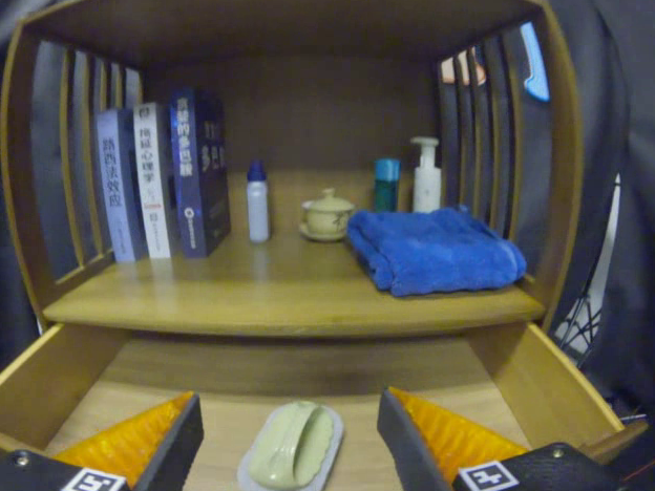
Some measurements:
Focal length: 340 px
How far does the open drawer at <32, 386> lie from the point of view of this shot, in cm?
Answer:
21 cm
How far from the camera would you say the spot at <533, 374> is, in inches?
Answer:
12 in
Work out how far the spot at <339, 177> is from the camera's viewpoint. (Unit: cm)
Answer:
59 cm
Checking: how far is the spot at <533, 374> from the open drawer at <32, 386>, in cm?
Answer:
51 cm
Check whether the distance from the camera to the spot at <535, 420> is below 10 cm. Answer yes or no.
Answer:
no
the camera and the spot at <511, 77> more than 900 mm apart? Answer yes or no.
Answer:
no
